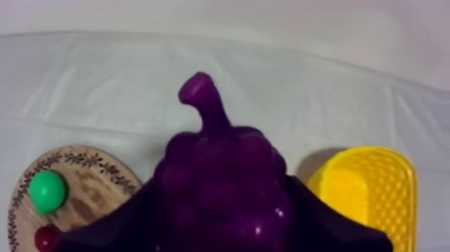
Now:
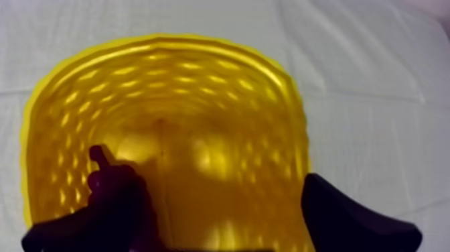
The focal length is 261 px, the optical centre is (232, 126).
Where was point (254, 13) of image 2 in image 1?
[384, 117]
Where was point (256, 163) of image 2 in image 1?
[386, 206]
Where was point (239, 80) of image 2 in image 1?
[389, 166]
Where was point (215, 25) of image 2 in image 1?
[366, 124]
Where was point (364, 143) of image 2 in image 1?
[429, 200]
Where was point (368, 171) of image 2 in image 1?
[429, 216]
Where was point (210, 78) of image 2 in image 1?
[377, 162]
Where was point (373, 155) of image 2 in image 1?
[433, 207]
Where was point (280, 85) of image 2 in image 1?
[409, 172]
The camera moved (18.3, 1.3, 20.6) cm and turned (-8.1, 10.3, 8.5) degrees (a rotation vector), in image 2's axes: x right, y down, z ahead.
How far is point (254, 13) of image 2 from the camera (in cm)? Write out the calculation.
Same point in image 1: (384, 117)
Lens distortion: too large to triangulate
Estimated depth ≈ 29.2 cm
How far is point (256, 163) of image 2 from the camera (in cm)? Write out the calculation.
Same point in image 1: (386, 206)
Lens distortion: too large to triangulate
Estimated depth ≈ 22.2 cm
